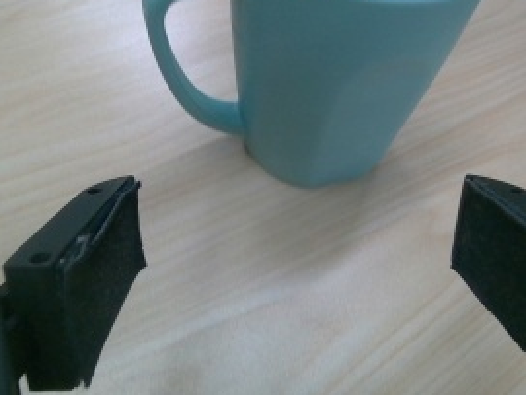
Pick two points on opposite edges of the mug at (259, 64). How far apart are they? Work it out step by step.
Actual size ~ 9.7 cm
Opposite edges: (158, 64), (441, 64)
Apparent size = 441 - 158 = 283 px
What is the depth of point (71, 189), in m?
0.19
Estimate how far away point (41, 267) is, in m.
0.06
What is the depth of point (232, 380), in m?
0.15
